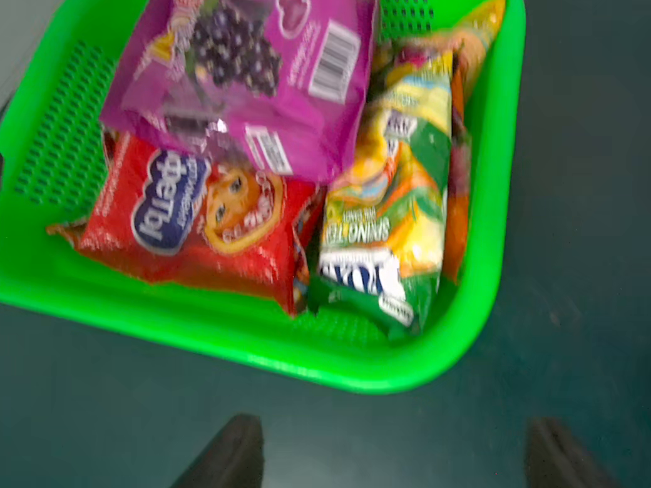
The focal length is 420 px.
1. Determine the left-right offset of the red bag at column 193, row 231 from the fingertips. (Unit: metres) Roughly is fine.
0.14 m left
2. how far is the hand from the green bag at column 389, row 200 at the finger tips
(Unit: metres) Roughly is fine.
0.16 m
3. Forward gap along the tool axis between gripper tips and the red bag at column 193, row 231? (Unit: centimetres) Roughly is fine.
21 cm
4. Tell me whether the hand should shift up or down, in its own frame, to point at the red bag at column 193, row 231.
down
